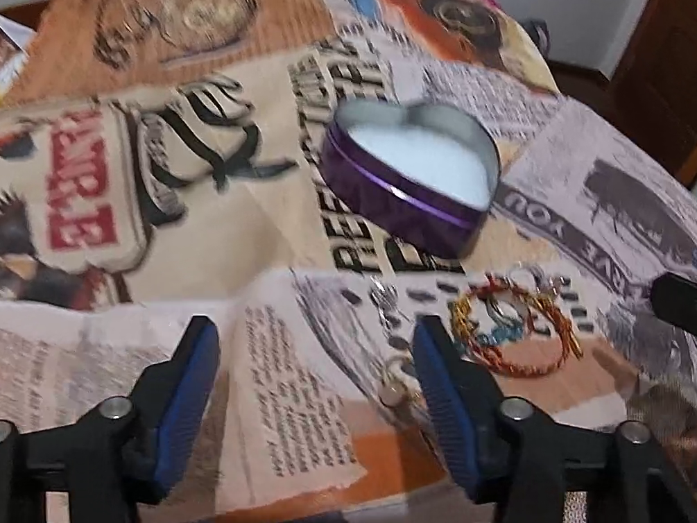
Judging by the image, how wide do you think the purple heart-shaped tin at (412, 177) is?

Roughly 9.1 cm.

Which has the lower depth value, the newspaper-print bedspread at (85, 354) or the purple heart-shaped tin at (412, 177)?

I'd say the newspaper-print bedspread.

